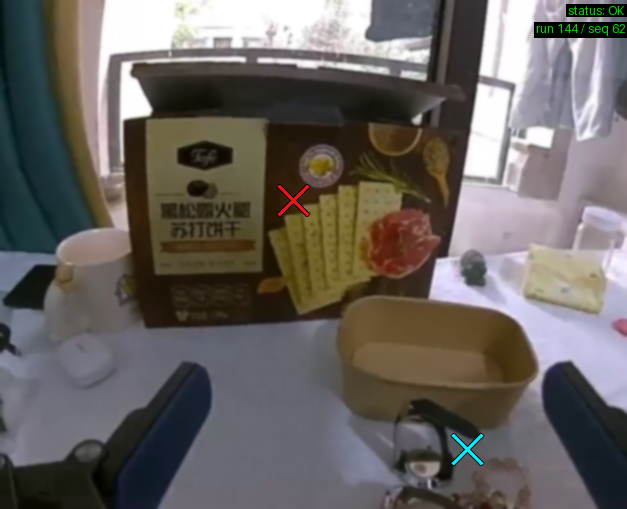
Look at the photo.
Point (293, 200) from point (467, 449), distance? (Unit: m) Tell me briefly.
distance from point (293, 200) to point (467, 449) is roughly 0.264 metres
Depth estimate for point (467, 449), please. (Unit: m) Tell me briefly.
The z-distance from the camera to point (467, 449) is 0.265 metres.
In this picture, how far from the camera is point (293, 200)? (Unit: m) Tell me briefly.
From the lens, point (293, 200) is about 0.364 metres away.
